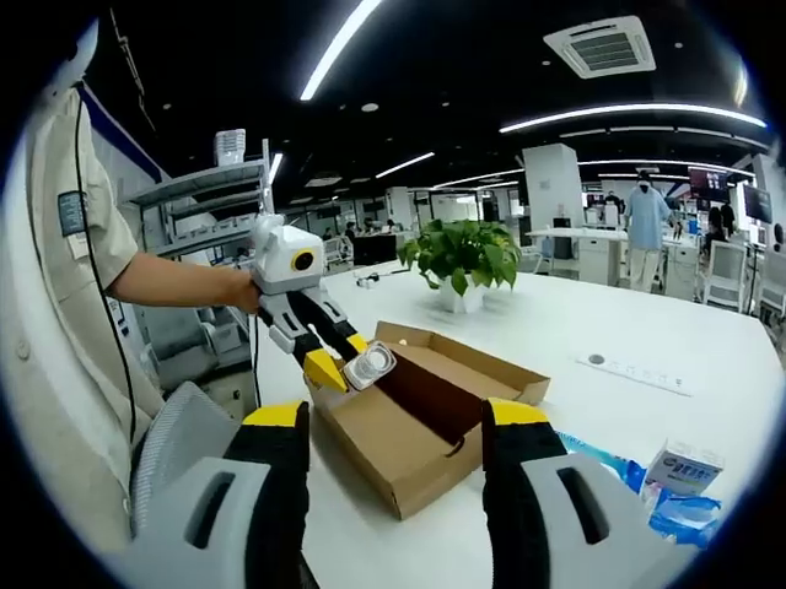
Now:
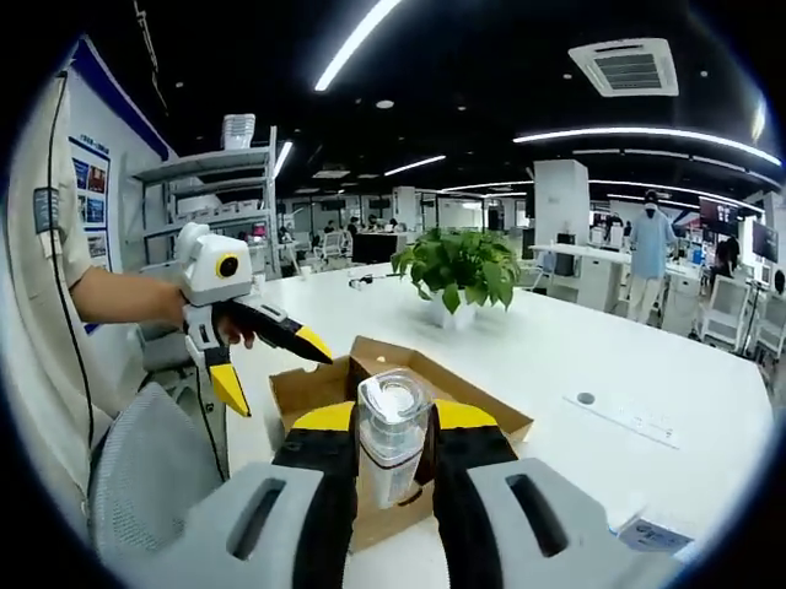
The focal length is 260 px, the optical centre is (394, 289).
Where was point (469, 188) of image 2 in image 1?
[461, 182]
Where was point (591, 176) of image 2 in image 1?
[580, 158]
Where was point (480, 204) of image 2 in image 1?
[474, 197]
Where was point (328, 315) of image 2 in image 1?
hidden
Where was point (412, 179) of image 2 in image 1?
[403, 179]
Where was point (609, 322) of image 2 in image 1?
[612, 293]
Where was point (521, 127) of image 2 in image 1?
[505, 116]
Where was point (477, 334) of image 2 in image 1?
[486, 314]
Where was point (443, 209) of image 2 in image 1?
[437, 205]
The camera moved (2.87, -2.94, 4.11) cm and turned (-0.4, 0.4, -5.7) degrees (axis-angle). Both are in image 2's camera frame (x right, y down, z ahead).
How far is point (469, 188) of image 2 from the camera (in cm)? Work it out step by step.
Match in image 1: (461, 182)
Lens distortion: too large to triangulate
Depth by eye ≈ 555.9 cm
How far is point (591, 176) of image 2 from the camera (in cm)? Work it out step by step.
Match in image 1: (580, 158)
Lens distortion: too large to triangulate
Depth by eye ≈ 443.5 cm
